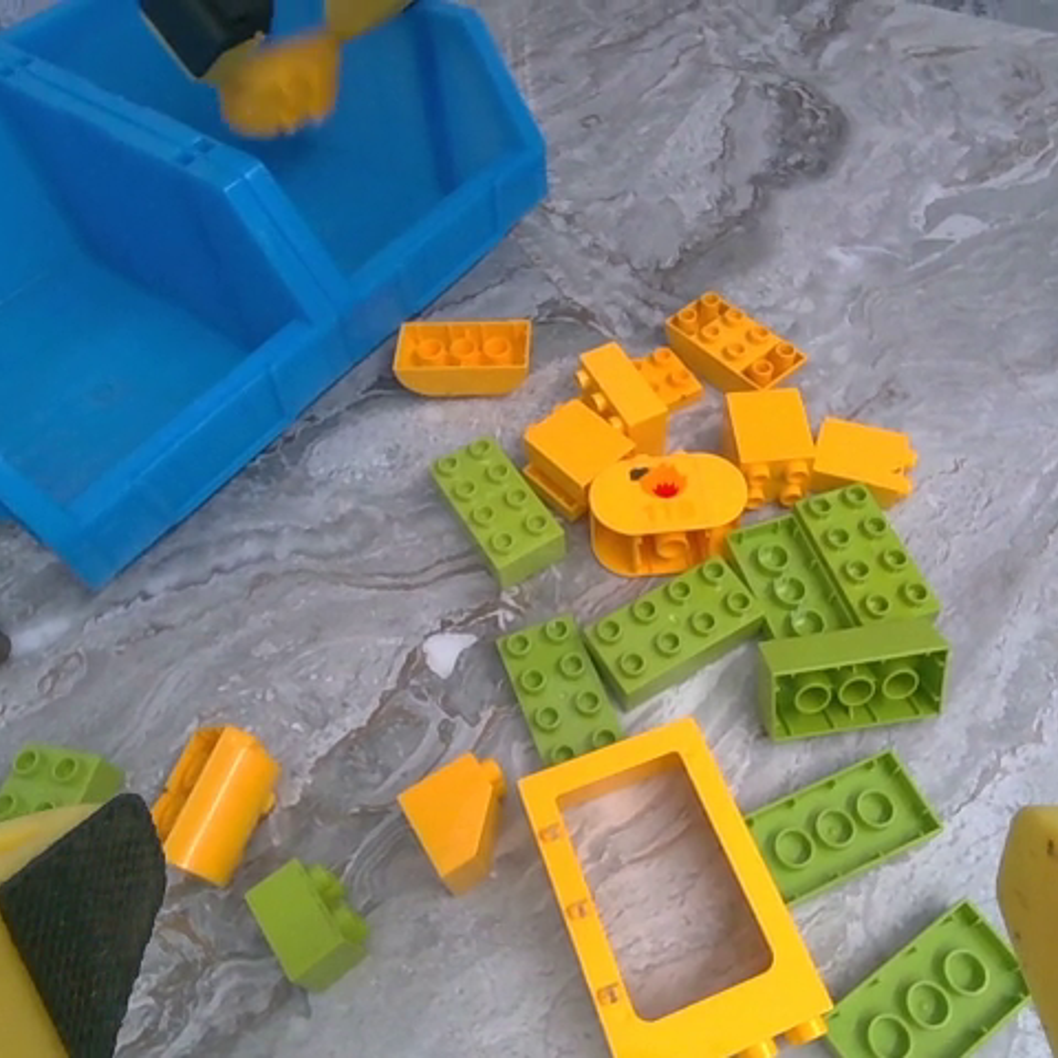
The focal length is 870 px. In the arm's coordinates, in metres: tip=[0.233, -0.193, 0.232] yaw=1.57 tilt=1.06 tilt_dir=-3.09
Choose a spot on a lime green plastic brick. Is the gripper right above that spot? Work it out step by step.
Lime green plastic brick: pixel (838, 827)
Going straight down, the gripper lands at: (624, 1031)
Offset right in the picture: about 0.075 m
Offset up in the picture: about 0.064 m
Picture right, in the arm's axes = (cos(yaw), sin(yaw)) = (cos(1.57), sin(1.57)) = (0.001, 1.000)
Picture up, in the arm's axes = (-sin(yaw), cos(yaw)) = (-1.000, 0.001)
Move = offset right * picture right + offset up * picture up = 0.075 * (0.001, 1.000) + 0.064 * (-1.000, 0.001) = (-0.064, 0.075) m
Goal = tip + move = (0.233, -0.193) + (-0.064, 0.075) = (0.169, -0.118) m
Distance to move = sqrt((-0.064)^2 + 0.075^2) = 0.099 m
Lined up (within 0.02 m)? 0.099 >= 0.02, so no
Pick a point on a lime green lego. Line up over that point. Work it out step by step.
Lime green lego: pixel (309, 924)
Going straight down, the gripper lands at: (624, 1031)
Offset right in the picture: about -0.096 m
Offset up in the picture: about 0.029 m
Picture right, in the arm's axes = (cos(yaw), sin(yaw)) = (cos(1.57), sin(1.57)) = (0.001, 1.000)
Picture up, in the arm's axes = (-sin(yaw), cos(yaw)) = (-1.000, 0.001)
Move = offset right * picture right + offset up * picture up = -0.096 * (0.001, 1.000) + 0.029 * (-1.000, 0.001) = (-0.029, -0.096) m
Goal = tip + move = (0.233, -0.193) + (-0.029, -0.096) = (0.204, -0.289) m
Distance to move = sqrt((-0.029)^2 + (-0.096)^2) = 0.100 m
Lined up before the move (within 0.02 m)? 0.100 >= 0.02, so no
